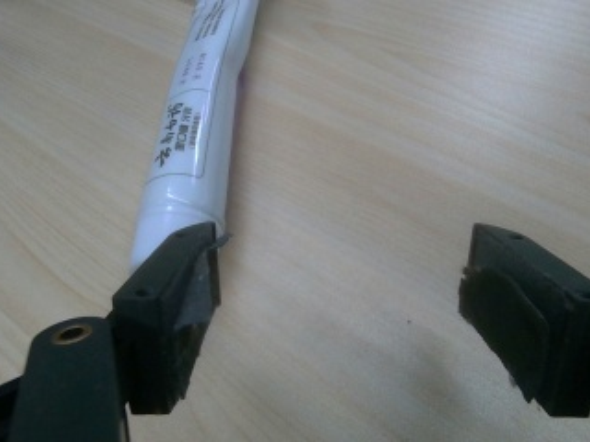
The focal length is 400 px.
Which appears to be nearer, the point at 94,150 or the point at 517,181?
the point at 517,181

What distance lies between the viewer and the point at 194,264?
8.0cm

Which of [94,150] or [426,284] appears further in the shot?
[94,150]

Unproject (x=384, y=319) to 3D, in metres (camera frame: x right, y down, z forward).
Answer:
(0.031, 0.034, 0.135)

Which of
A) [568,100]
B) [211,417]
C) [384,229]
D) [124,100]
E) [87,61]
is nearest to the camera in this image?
[211,417]

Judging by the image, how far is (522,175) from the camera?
0.161 m

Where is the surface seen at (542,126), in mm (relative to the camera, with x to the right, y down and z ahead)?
(110, -42, 173)

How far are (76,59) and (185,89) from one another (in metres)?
0.117

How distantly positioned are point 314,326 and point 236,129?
0.102 m

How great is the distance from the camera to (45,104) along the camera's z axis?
0.707 feet

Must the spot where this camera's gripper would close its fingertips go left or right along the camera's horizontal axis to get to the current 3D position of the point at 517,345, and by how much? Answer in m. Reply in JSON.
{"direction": "right", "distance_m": 0.032}

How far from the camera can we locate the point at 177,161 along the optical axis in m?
0.142

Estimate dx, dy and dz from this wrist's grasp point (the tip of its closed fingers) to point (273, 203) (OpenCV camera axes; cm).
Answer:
(-2.0, -1.4, 5.4)

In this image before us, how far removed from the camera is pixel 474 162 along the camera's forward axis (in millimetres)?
166

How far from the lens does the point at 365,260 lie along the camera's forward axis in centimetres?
14.8

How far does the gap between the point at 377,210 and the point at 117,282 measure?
0.104 metres

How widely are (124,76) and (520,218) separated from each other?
0.209 metres

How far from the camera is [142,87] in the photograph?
215 mm

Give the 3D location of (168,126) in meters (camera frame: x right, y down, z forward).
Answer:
(-0.047, -0.036, 0.152)

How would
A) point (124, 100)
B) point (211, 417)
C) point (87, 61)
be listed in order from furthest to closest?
point (87, 61), point (124, 100), point (211, 417)

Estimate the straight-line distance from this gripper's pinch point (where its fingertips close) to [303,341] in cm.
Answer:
4.2

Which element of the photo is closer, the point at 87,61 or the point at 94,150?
the point at 94,150

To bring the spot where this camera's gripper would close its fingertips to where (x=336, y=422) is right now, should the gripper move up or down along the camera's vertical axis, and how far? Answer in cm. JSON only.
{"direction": "down", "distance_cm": 5.4}

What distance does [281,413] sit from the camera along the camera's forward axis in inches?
4.85

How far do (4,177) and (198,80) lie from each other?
0.106 metres

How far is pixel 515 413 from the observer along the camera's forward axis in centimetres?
11.6
